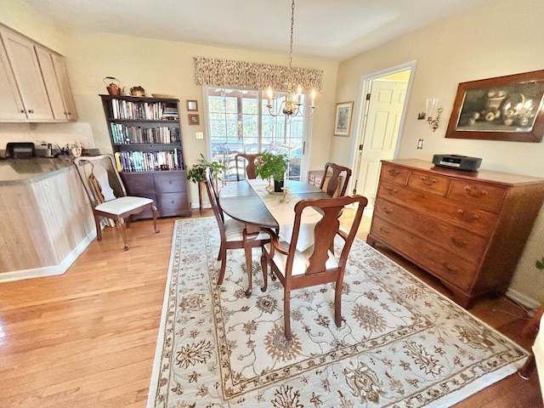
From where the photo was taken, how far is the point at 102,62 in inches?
116

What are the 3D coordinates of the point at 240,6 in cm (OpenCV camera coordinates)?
(-31, -192, 212)

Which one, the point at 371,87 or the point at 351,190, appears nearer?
the point at 371,87

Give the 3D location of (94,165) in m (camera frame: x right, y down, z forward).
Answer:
(-2.23, -0.49, 2.74)

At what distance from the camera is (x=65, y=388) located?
119 cm

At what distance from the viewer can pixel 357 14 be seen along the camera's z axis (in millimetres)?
2232

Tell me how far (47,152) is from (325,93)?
164 inches

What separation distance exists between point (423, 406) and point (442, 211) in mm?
1398

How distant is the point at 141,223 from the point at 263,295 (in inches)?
93.8

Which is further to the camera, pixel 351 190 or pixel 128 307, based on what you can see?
pixel 351 190

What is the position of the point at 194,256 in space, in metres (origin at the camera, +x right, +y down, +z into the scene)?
(-0.86, 0.58, 2.42)

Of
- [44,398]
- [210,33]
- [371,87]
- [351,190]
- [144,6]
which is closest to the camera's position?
[44,398]

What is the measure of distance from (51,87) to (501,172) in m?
4.70

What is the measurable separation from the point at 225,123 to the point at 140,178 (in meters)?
1.57

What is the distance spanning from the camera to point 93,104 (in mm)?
3035

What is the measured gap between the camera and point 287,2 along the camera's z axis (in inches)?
80.0

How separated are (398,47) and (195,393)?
391cm

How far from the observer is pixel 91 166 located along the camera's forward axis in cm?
266

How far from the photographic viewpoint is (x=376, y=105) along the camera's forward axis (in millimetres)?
3426

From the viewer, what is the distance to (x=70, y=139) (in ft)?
9.63

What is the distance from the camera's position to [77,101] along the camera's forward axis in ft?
9.81

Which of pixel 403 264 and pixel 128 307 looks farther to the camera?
pixel 403 264

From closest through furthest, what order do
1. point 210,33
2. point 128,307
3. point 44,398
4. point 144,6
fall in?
point 44,398, point 128,307, point 144,6, point 210,33
